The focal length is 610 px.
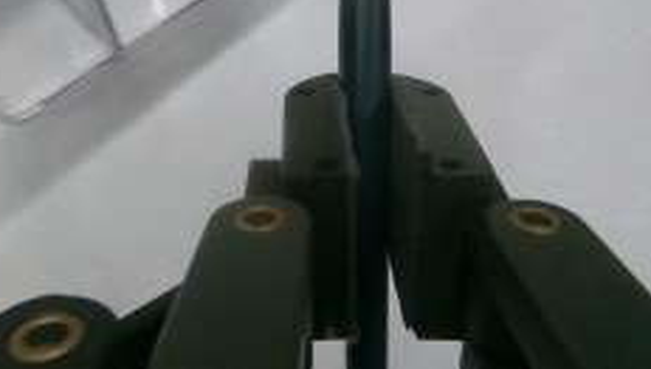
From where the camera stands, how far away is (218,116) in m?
0.201

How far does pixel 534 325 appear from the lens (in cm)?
6.5

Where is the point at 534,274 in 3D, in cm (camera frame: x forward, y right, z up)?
(6.9, 2.4, -1.0)

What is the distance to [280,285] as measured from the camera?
6.7 cm

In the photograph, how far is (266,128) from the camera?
0.200 metres

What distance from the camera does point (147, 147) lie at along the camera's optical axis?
195 millimetres

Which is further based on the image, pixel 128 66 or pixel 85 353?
pixel 128 66

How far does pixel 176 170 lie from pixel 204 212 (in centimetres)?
1.7

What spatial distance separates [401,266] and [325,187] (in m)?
0.020

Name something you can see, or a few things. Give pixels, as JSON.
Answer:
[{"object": "thin dark blue pencil", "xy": [364, 18]}]

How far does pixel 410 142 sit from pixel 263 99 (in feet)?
0.386

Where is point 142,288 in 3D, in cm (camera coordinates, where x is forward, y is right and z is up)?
(17.6, -5.3, -3.0)

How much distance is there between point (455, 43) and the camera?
21.7 cm

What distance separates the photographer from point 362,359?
0.350 ft

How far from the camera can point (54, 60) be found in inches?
7.62

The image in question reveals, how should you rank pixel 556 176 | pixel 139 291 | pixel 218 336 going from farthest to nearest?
pixel 556 176, pixel 139 291, pixel 218 336

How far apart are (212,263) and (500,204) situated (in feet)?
0.127

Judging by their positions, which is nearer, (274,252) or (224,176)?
(274,252)
